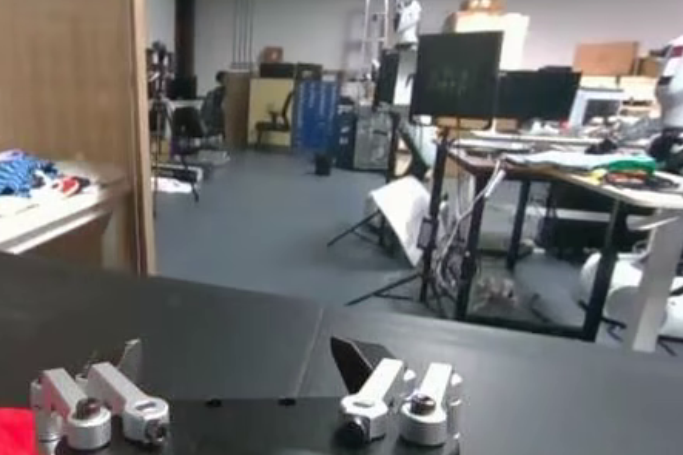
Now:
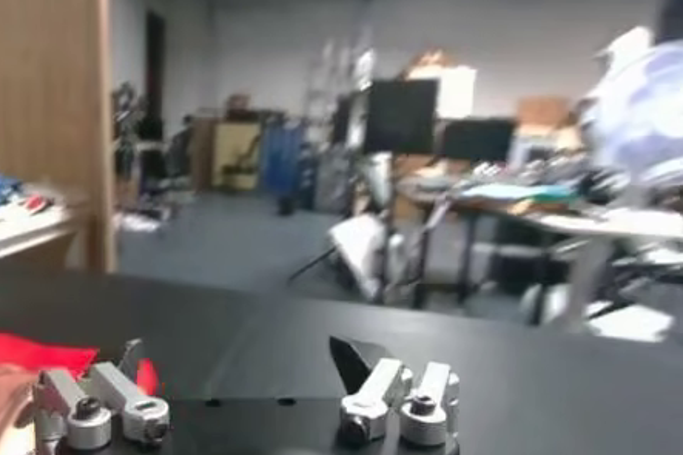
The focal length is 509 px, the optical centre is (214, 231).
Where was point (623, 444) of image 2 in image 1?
out of view
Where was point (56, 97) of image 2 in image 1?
[86, 65]
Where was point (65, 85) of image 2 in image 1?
[95, 52]
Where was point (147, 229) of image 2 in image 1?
[181, 191]
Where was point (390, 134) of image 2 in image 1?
[439, 94]
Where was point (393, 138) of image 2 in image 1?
[442, 97]
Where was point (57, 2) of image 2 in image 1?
out of view
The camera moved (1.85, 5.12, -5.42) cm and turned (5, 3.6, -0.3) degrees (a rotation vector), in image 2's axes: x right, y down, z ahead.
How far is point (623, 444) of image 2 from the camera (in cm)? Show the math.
Match in image 1: out of view, so can't triangulate
Depth by eye ≈ 31.8 cm
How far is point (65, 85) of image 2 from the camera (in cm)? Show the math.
Match in image 1: (95, 52)
Lens distortion: small
With the camera's turn undone = (95, 52) rotated by (-5, -3.6, 0.3) degrees = (65, 97)
Shift in y = 97 − 85 = 12 px
Pixels from centre = 97 − 231 = -134 px
Depth = (focal length × move down − pixels from centre × move ahead) ÷ shift = (509 × 5.12 − (-134) × (-5.42)) ÷ 12 = (2606.08 − 726.28) ÷ 12 = 1879.8 ÷ 12 = 156.7 cm
